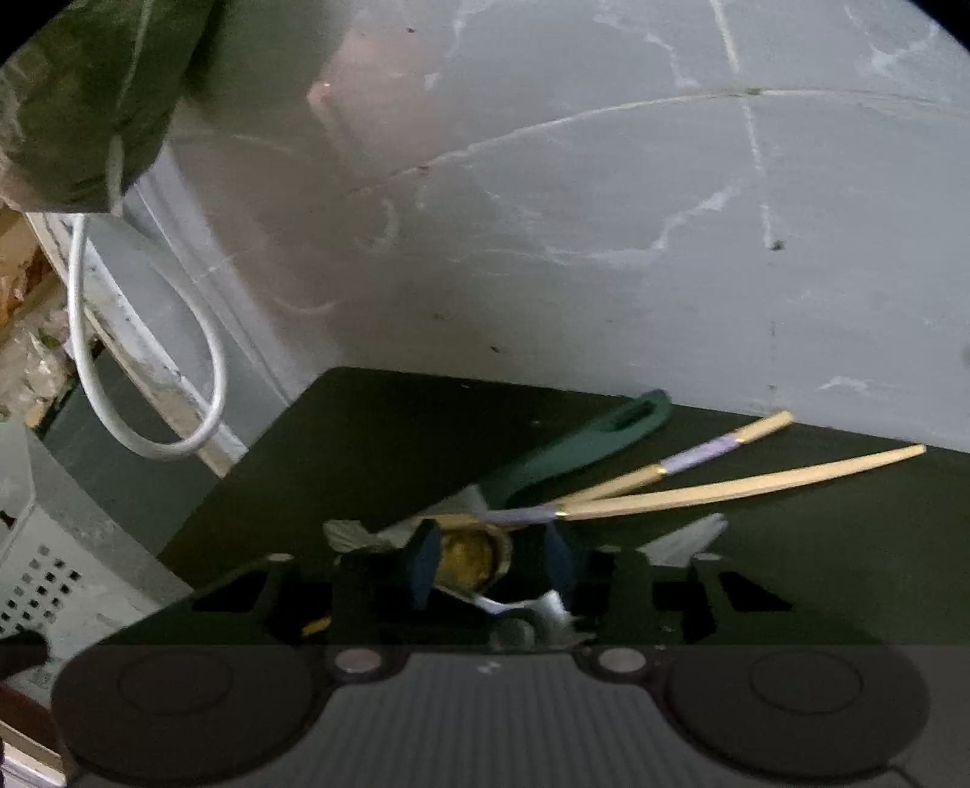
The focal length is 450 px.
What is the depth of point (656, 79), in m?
0.107
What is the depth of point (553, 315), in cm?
21.5
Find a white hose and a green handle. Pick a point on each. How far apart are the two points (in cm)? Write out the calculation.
White hose: at (126, 436), depth ≈ 34.9 cm
Green handle: at (635, 419), depth ≈ 20.6 cm
Gap in the image plane ≈ 44.5 cm
Depth gap = 34.9 − 20.6 = 14.3 cm
Straight-line distance = √(gap in the image plane² + depth gap²) = √(44.5² + 14.3²) = 46.7 cm
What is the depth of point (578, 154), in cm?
14.5
